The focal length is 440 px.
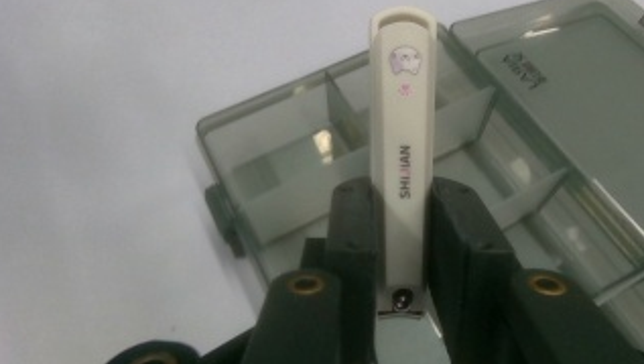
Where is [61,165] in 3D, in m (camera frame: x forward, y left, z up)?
(0.241, 0.135, 0.008)

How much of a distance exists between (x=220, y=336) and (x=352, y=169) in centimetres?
9.1

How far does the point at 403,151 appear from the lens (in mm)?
83

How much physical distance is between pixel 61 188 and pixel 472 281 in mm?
227

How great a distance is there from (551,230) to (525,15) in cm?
13.1

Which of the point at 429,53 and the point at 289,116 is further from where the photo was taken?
the point at 289,116

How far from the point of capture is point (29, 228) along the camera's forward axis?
0.225 metres

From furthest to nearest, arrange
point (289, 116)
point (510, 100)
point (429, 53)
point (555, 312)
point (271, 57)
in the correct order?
point (271, 57) > point (289, 116) > point (510, 100) > point (429, 53) > point (555, 312)

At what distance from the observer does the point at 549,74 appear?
238 millimetres

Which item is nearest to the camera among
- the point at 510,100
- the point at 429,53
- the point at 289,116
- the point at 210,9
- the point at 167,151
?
the point at 429,53

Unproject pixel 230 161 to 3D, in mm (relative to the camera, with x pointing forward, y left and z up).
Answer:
(226, 45, 10)

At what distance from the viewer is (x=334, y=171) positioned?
0.607 ft

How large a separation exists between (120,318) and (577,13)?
0.300 metres

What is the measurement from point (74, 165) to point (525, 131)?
227mm

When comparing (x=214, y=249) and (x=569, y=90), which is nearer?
(x=214, y=249)

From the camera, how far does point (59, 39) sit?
0.940ft

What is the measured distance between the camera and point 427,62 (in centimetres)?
8.2

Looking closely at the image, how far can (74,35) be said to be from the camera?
28.8 centimetres

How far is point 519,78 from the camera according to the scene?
23.4 cm

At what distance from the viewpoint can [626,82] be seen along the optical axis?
236 mm

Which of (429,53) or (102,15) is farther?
(102,15)

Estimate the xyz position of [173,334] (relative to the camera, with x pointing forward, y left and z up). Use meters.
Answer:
(0.194, 0.063, -0.065)

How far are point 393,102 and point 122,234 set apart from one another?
0.179 metres
